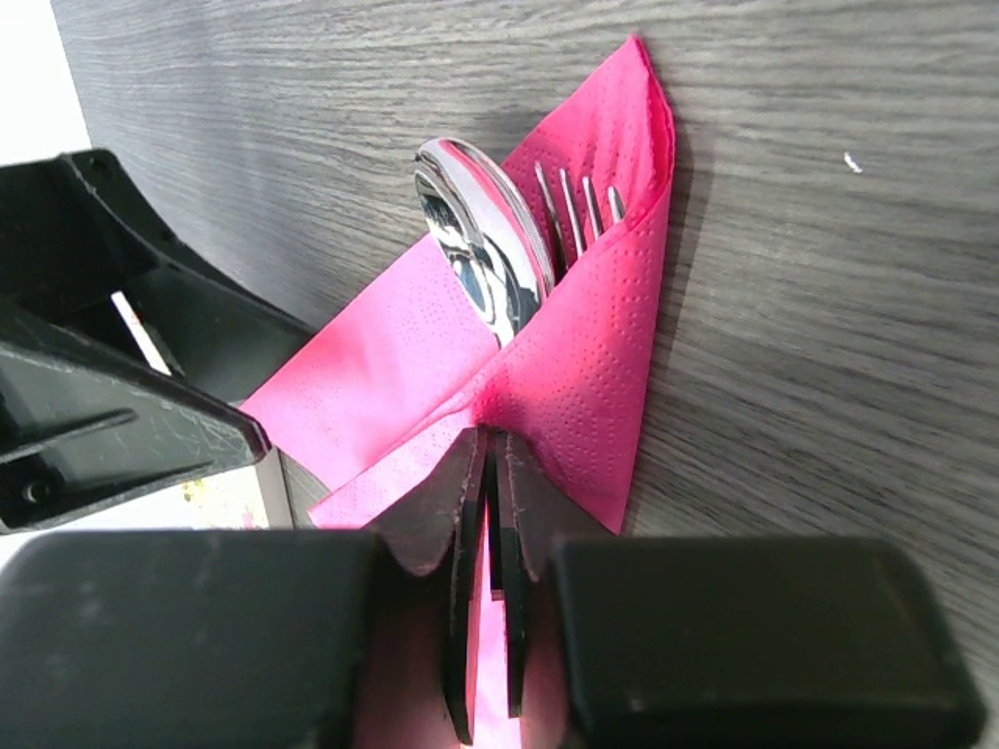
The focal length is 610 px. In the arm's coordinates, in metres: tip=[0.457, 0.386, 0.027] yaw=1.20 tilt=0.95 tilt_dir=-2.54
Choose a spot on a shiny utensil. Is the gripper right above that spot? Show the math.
Shiny utensil: at (479, 222)
Spot straight below the gripper: (517, 435)
Offset right in the picture ≈ 0.010 m, ignoring height (the point only appears left of the landing spot because of the viewpoint)
Offset up in the picture ≈ 0.057 m
Picture right, in the arm's axes = (cos(yaw), sin(yaw)) = (cos(1.20), sin(1.20)) = (0.362, 0.932)
Picture up, in the arm's axes = (-sin(yaw), cos(yaw)) = (-0.932, 0.362)
Move = offset right × picture right + offset up × picture up = 0.010 × (0.362, 0.932) + 0.057 × (-0.932, 0.362) = (-0.050, 0.030) m
Goal = tip + move = (0.457, 0.386) + (-0.050, 0.030) = (0.407, 0.416) m
Distance to move = √((-0.050)² + 0.030²) = 0.058 m
Lined up (within 0.02 m)? 0.058 ≥ 0.02, so no
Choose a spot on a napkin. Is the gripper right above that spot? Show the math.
Napkin: at (369, 404)
Spot straight below the gripper: (517, 435)
Offset right in the picture ≈ -0.061 m
Offset up in the picture ≈ -0.012 m, ignoring height (the point only appears above the landing spot because of the viewpoint)
Picture right, in the arm's axes = (cos(yaw), sin(yaw)) = (cos(1.20), sin(1.20)) = (0.362, 0.932)
Picture up, in the arm's axes = (-sin(yaw), cos(yaw)) = (-0.932, 0.362)
Move = offset right × picture right + offset up × picture up = -0.061 × (0.362, 0.932) + (-0.012) × (-0.932, 0.362) = (-0.011, -0.061) m
Goal = tip + move = (0.457, 0.386) + (-0.011, -0.061) = (0.446, 0.325) m
Distance to move = √((-0.011)² + (-0.061)²) = 0.062 m
Lined up (within 0.02 m)? 0.062 ≥ 0.02, so no
